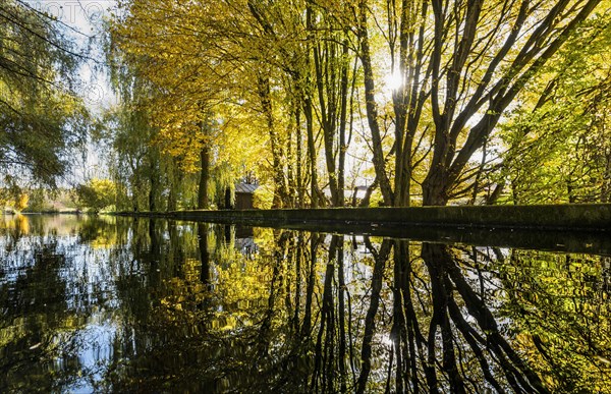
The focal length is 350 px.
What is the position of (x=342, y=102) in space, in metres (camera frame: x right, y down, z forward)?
(1.23, -3.13, 11.69)

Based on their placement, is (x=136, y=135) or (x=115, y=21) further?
(x=136, y=135)

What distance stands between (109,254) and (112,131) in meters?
21.6

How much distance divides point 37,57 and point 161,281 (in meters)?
6.72

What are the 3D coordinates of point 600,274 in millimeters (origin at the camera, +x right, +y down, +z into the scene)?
(1989, 522, 2383)

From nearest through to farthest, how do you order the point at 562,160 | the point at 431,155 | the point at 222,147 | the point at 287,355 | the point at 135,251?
the point at 287,355, the point at 135,251, the point at 562,160, the point at 431,155, the point at 222,147

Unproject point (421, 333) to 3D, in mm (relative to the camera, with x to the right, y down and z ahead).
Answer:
(466, 550, 1425)

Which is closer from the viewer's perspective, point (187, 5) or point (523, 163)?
point (523, 163)

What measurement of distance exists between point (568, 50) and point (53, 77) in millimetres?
10270

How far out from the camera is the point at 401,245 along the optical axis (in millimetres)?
4031

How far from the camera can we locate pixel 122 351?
129cm

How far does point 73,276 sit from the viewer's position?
9.30 feet

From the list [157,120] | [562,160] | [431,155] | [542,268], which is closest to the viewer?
[542,268]

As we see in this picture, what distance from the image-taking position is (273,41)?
8.96m

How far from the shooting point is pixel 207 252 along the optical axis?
4.22m

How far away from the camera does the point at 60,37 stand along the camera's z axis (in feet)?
21.2

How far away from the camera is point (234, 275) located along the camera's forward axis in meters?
2.79

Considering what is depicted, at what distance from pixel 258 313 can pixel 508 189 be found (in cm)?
1016

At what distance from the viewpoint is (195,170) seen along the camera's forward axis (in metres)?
19.6

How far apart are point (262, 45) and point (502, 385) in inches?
378

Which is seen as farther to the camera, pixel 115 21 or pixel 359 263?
pixel 115 21

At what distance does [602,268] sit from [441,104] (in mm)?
11292

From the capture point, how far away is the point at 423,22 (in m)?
8.06
